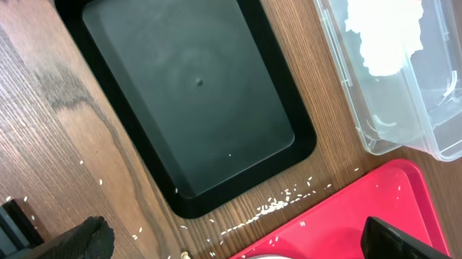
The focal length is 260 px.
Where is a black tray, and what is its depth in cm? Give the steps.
Location: (181, 48)
Endpoints: (116, 111), (270, 26)
Size in the image = sqrt((270 - 116)**2 + (111 - 26)**2) = 176 px
True size ~ 20.8 cm
Distance from the camera = focal length * true size / size in the image = 260 * 20.8 / 176 = 30.7 cm
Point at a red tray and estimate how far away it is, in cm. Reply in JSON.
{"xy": [318, 238], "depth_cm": 37.3}
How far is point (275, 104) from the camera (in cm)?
33.4
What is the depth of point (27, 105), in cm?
27.8
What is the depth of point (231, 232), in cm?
34.5
